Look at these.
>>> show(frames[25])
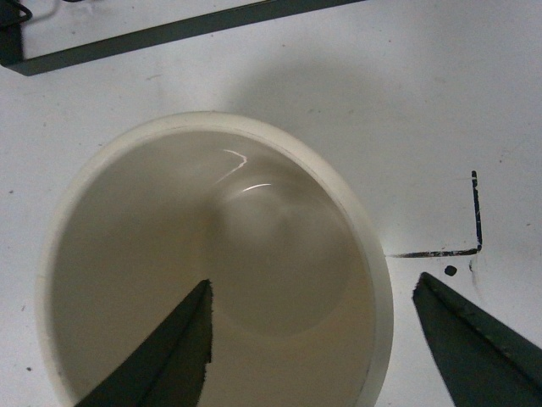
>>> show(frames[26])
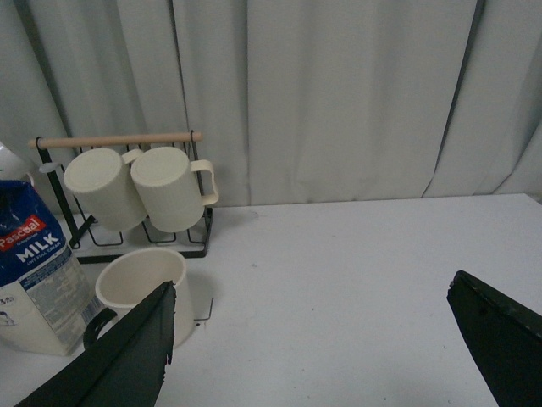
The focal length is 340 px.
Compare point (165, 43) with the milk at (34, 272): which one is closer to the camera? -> the milk at (34, 272)
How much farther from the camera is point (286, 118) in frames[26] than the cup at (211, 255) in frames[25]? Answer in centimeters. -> 36.5 cm
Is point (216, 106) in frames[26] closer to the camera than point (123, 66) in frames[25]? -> no
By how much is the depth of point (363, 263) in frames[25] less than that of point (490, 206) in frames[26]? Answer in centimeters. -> 55.7 cm
